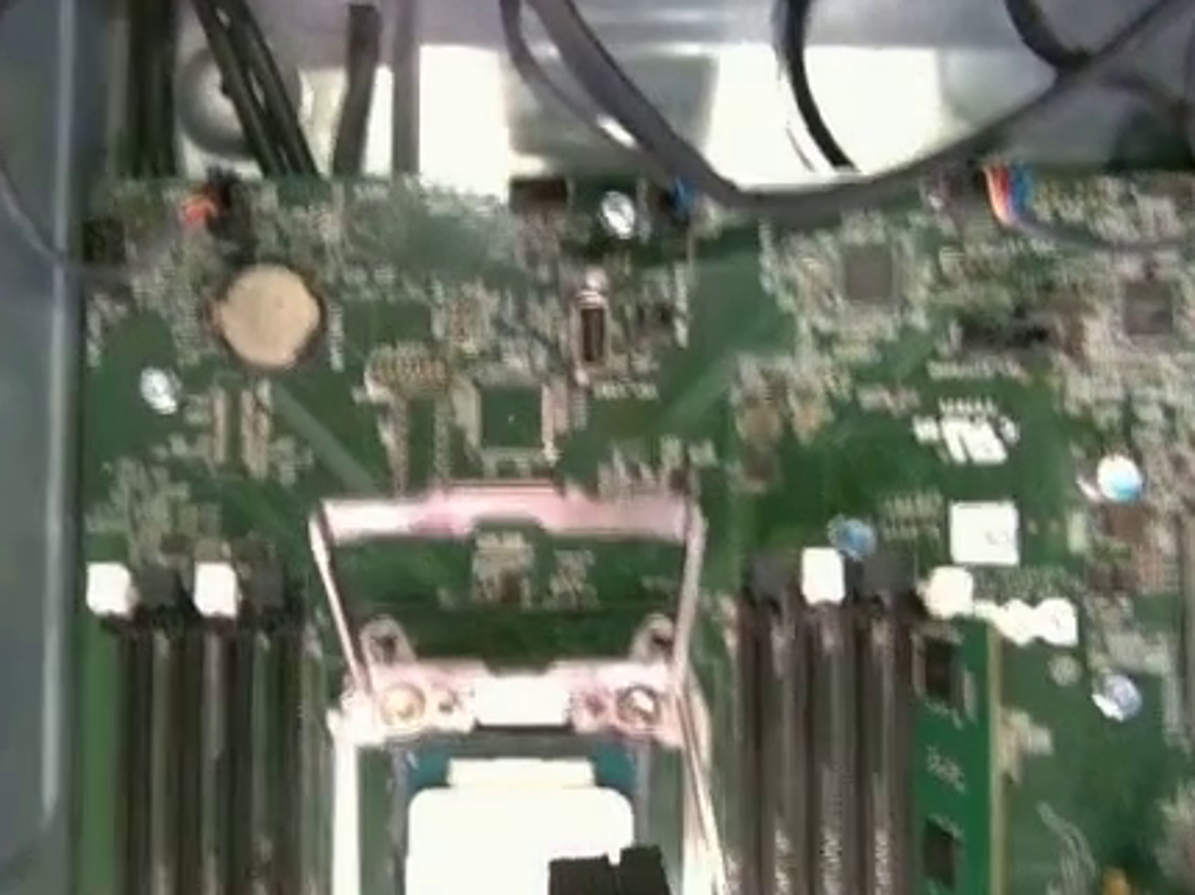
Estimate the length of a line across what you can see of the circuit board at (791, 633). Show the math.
Physical span ≈ 22.4 cm
Edge pixels: (81, 639), (1187, 630)
Span in the image = sqrt((1187 - 81)^2 + (639 - 630)^2) = 1106 px
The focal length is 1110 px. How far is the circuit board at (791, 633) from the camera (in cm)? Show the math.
Depth = focal length * physical span / span in the image = 1110 * 22.4 / 1106 = 22.5 cm
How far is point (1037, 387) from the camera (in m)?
0.23
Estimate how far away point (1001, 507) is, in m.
0.22
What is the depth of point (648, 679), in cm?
21.8
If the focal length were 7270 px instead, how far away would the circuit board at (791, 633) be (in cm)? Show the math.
Depth = focal length * physical span / span in the image = 7270 * 22.4 / 1106 = 147.2 cm
